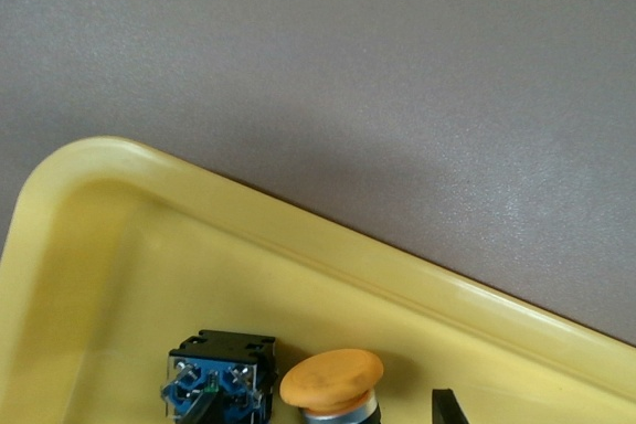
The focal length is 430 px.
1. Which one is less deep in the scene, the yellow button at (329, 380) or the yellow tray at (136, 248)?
the yellow button
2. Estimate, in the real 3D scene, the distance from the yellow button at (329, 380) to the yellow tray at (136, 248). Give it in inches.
3.8 in
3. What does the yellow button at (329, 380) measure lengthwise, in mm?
34 mm
